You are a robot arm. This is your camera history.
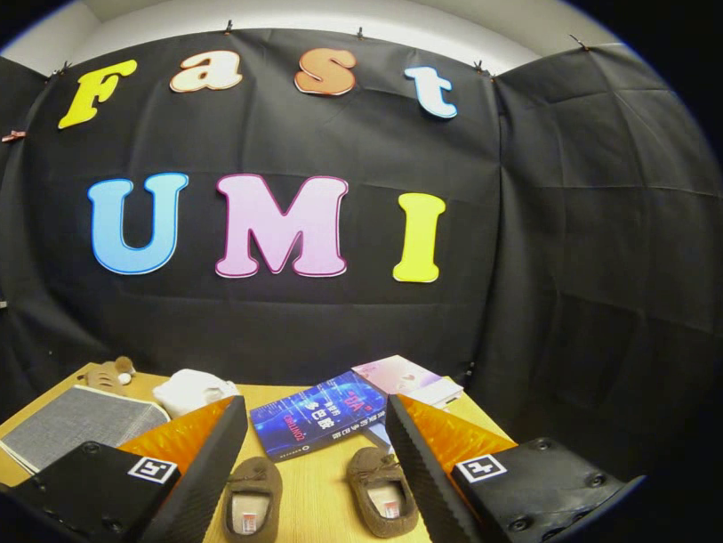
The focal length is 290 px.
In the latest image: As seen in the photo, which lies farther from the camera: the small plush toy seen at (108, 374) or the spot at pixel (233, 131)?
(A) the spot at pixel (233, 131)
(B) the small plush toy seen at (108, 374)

A

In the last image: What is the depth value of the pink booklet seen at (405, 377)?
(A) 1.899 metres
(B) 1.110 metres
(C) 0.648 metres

C

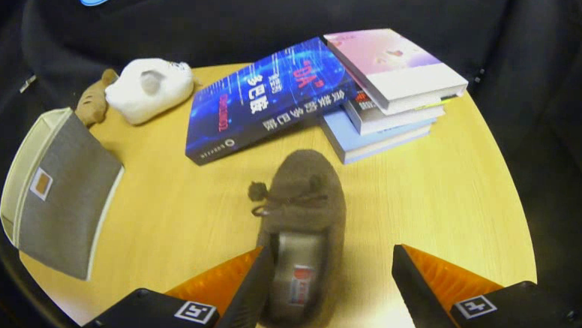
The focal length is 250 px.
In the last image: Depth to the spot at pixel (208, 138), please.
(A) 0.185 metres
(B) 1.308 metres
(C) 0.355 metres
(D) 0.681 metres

C

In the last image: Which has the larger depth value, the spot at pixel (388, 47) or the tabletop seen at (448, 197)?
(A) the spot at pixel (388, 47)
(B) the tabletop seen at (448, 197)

A

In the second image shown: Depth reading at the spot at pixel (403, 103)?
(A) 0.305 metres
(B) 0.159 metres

A

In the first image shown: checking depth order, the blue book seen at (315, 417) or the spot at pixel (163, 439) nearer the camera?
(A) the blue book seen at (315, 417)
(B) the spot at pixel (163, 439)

B

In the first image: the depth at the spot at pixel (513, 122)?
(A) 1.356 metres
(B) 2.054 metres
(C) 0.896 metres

C

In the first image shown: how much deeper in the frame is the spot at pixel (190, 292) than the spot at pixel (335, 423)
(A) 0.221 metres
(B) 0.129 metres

A

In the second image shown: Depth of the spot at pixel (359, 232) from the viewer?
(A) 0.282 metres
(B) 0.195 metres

A

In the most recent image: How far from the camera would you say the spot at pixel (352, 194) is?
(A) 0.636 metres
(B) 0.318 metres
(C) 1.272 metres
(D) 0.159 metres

B

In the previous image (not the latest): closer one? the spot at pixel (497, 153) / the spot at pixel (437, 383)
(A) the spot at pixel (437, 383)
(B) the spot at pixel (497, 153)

A

